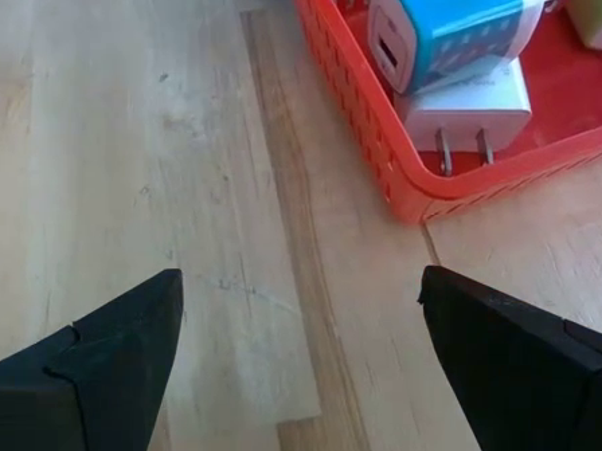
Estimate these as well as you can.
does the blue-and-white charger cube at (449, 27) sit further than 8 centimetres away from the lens yes
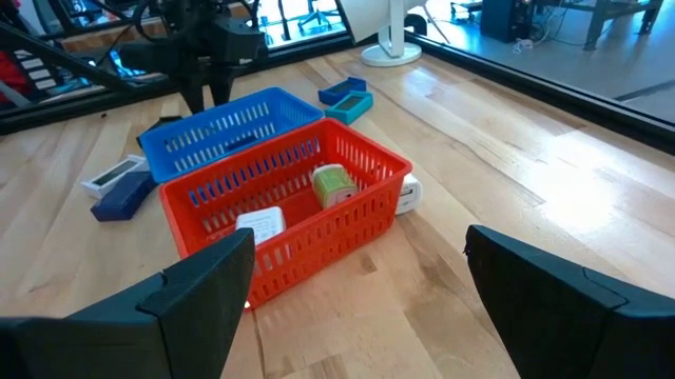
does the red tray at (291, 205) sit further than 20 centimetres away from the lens yes
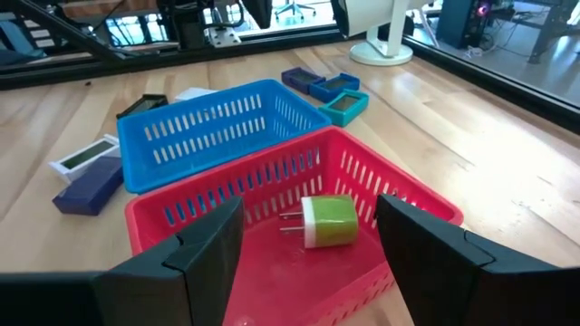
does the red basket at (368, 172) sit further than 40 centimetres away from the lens no
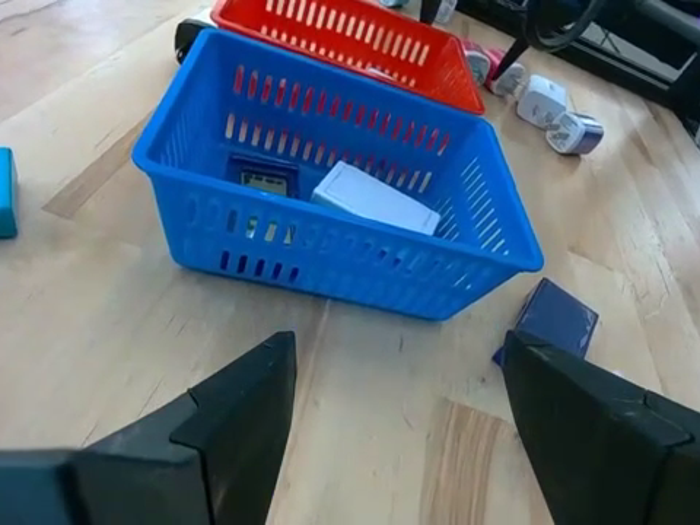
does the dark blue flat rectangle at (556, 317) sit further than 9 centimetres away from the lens yes
